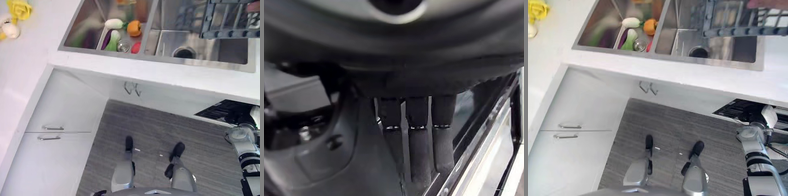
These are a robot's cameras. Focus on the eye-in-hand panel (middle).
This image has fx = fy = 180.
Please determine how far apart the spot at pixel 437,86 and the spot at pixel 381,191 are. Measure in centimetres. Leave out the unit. 4.9
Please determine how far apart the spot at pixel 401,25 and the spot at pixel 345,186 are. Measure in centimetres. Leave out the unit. 5.3
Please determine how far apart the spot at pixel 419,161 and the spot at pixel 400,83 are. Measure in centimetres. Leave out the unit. 8.9
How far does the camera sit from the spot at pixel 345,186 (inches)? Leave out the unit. 2.3
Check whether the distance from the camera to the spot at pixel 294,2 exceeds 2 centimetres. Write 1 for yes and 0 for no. 1
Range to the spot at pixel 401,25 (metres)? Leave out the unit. 0.049
